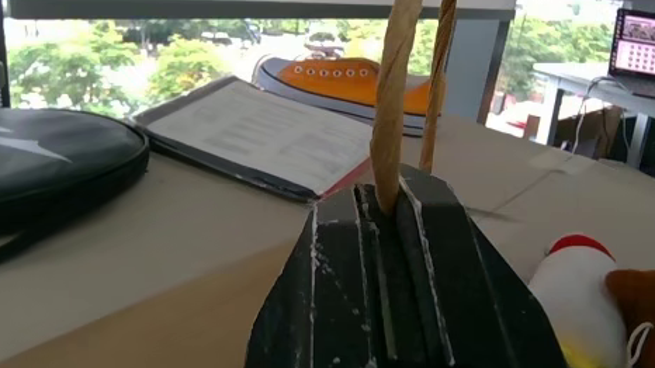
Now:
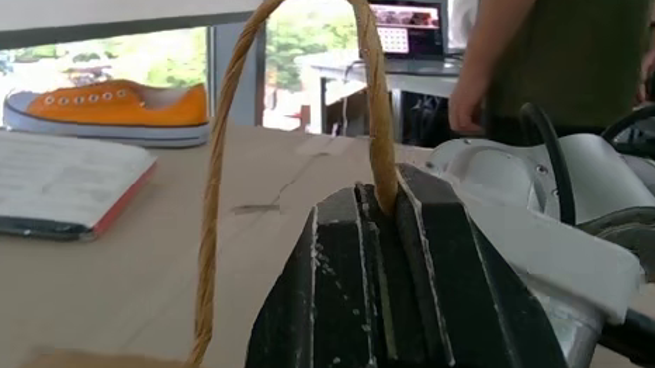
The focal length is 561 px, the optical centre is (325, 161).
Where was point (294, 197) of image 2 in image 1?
[520, 209]
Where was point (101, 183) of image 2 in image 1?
[334, 154]
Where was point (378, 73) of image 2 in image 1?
moved
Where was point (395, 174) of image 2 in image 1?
on the gripper
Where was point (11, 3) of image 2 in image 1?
out of view
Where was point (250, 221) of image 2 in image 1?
hidden
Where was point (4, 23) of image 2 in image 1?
out of view
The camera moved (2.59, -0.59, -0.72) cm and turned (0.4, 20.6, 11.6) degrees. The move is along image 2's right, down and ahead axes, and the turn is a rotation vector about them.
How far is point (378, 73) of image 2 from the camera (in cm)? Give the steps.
Same point in image 1: it moved, so can't triangulate
Depth by eye ≈ 7.9 cm
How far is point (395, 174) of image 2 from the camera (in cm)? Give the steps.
Same point in image 1: it moves with the camera, so can't triangulate
Depth by eye ≈ 8.2 cm
